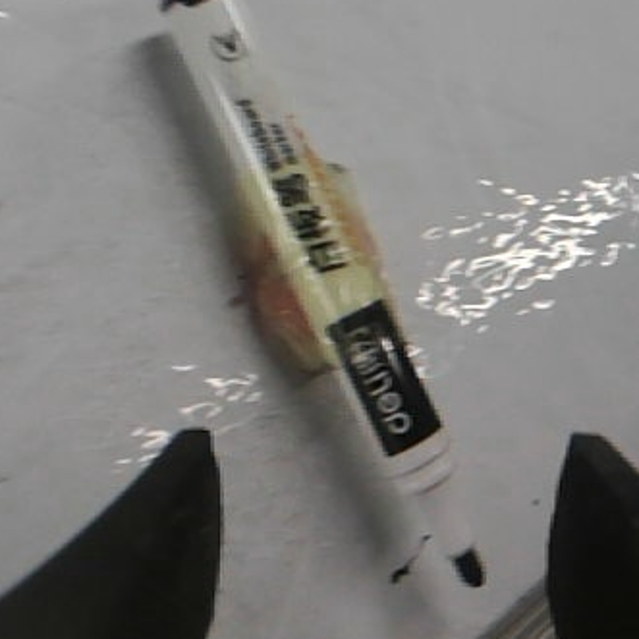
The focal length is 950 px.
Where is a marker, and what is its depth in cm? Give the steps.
Position in the image: (321, 277)
Edges: (258, 297), (371, 252)
Size in pixels = sqrt((371 - 258)^2 + (297 - 252)^2) = 122 px
Real size: about 2.5 cm
Distance from the camera = focal length * real size / size in pixels = 950 * 2.5 / 122 = 19.5 cm
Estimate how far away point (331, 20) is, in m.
0.218
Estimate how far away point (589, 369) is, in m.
0.229
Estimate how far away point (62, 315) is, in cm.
17.6
